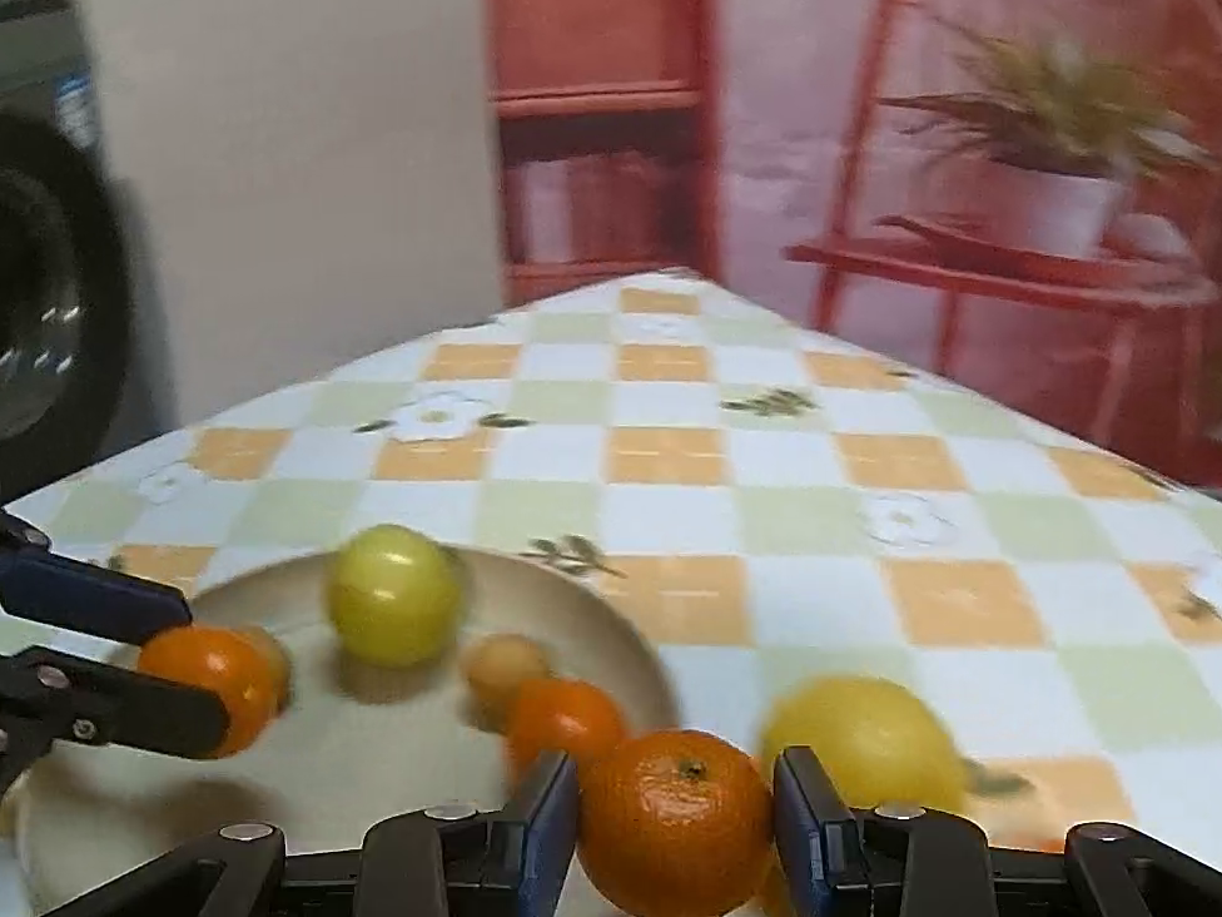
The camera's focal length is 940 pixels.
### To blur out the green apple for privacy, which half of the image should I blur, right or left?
left

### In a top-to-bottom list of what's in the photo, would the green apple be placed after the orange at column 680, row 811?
no

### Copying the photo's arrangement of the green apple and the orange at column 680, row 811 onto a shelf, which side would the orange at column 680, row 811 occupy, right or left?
right

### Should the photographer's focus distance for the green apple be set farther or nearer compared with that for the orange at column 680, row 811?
farther

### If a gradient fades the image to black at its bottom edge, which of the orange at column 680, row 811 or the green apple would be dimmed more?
the orange

